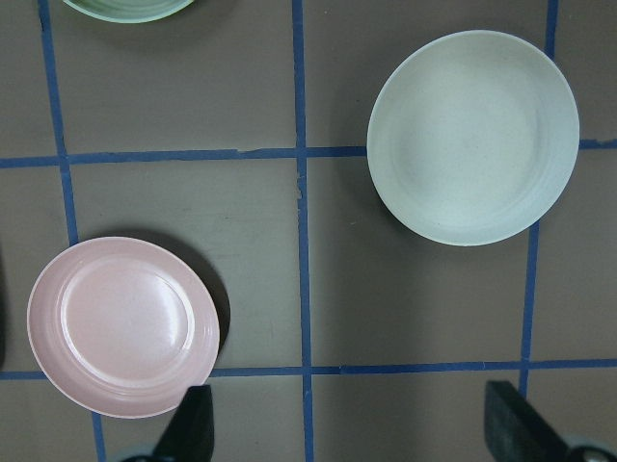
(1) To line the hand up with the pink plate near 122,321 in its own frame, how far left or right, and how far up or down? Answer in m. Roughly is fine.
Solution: left: 0.22 meters, then down: 0.08 meters
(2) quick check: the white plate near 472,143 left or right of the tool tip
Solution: right
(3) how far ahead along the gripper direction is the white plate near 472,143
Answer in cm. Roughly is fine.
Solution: 30 centimeters
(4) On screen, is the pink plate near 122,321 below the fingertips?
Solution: no
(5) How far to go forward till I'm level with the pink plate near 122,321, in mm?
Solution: 318 millimeters
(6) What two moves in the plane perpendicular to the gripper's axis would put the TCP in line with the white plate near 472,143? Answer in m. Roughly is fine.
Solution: right: 0.15 meters, then up: 0.11 meters
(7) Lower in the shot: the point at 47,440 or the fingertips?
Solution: the point at 47,440
